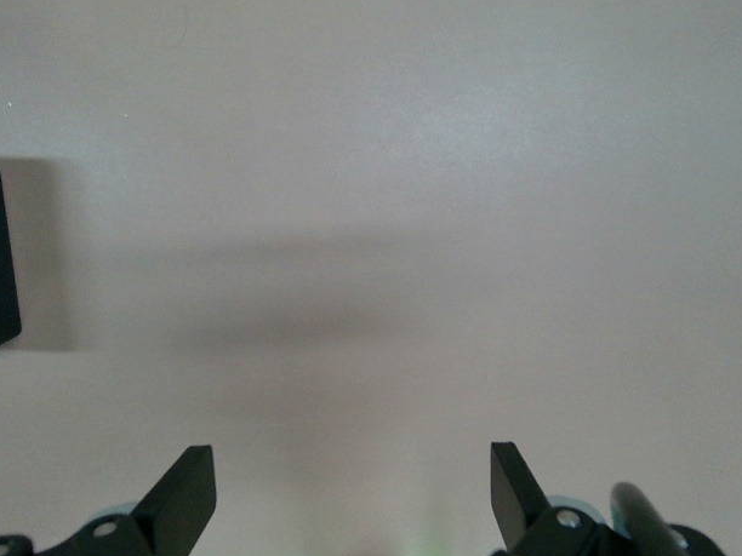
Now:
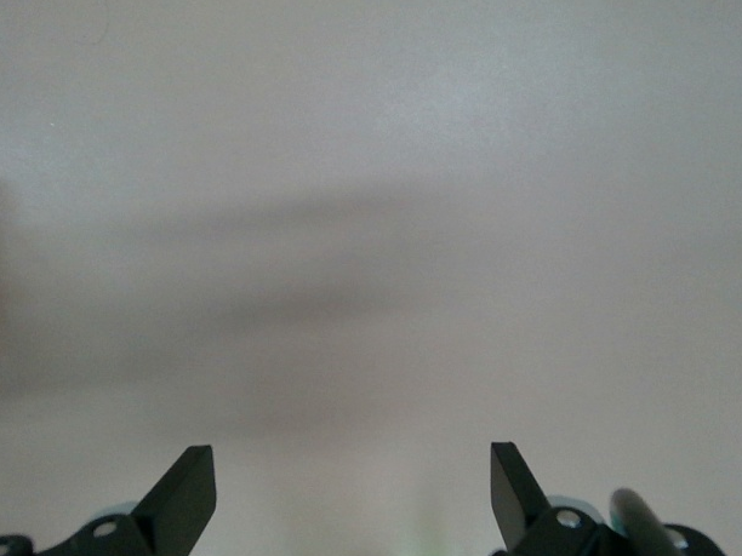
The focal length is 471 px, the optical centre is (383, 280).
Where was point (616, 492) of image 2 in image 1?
[618, 487]
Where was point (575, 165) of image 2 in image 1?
[589, 178]
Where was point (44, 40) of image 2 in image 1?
[128, 41]
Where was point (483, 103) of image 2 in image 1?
[510, 119]
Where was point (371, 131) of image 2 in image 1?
[409, 137]
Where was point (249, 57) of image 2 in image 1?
[306, 66]
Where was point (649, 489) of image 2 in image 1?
[646, 488]
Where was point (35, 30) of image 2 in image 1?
[122, 33]
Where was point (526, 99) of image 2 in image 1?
[548, 118]
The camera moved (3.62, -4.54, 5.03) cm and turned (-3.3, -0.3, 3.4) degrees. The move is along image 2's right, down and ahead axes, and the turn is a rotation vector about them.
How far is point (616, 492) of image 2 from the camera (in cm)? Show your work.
In image 1: (618, 487)
Lens distortion: small
Corrected for the turn = (618, 487) rotated by (3.3, 0.3, -3.4) degrees = (627, 442)
Parallax in y = 442 - 492 = -50 px
Pixels from centre = 442 - 280 = 162 px
Depth = (focal length × move down - pixels from centre × move ahead) / parallax = (471 × (-4.54) - 162 × 5.03) / (-50) = (-2138.34 - 814.86) / (-50) = -2953.2 / (-50) = 59.1 cm
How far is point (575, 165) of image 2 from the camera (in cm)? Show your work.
In image 1: (589, 178)
Lens distortion: small
Corrected for the turn = (589, 178) rotated by (3.3, 0.3, -3.4) degrees = (588, 137)
Parallax in y = 137 - 165 = -28 px
Pixels from centre = 137 - 280 = -143 px
Depth = (focal length × move down - pixels from centre × move ahead) / parallax = (471 × (-4.54) - (-143) × 5.03) / (-28) = (-2138.34 - (-719.29)) / (-28) = -1419.05 / (-28) = 50.7 cm
